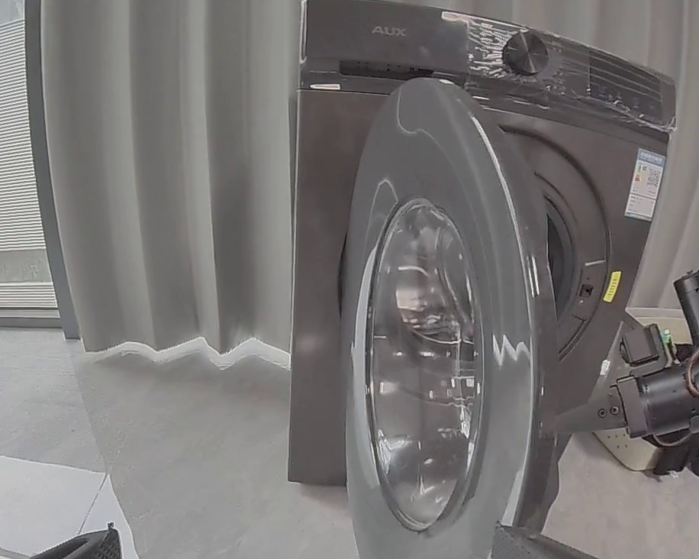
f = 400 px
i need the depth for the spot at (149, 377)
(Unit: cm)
approximately 104.6 cm
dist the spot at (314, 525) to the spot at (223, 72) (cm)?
approximately 105.4 cm
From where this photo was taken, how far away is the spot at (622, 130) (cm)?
approximately 54.2 cm
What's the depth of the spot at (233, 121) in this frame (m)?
approximately 0.985 m
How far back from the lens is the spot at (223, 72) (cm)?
approximately 92.7 cm
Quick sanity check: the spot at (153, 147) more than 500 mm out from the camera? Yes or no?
yes
